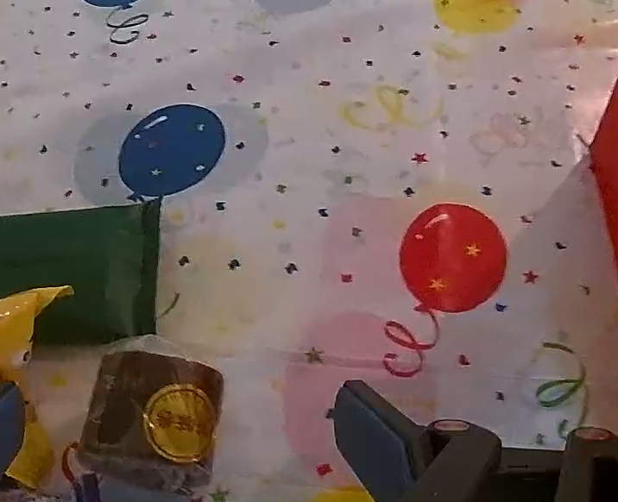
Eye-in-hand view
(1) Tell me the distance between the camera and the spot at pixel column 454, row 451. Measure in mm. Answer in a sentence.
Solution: In this image, the depth of the spot at pixel column 454, row 451 is roughly 88mm.
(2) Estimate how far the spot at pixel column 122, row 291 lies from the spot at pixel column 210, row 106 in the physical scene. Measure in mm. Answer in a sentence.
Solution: A straight line from the spot at pixel column 210, row 106 to the spot at pixel column 122, row 291 would be 88mm long.
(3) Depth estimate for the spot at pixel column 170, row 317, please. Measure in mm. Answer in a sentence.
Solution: From the viewpoint of this photo, the spot at pixel column 170, row 317 is 189mm away.
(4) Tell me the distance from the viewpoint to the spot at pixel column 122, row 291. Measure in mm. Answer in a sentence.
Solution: Measured from the camera, the spot at pixel column 122, row 291 is 185mm away.
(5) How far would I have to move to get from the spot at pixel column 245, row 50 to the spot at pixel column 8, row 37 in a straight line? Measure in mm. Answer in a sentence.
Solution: The spot at pixel column 245, row 50 and the spot at pixel column 8, row 37 sit about 117mm from each other.
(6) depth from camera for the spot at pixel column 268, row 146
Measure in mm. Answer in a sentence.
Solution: The distance between the lens and the spot at pixel column 268, row 146 is 228mm.
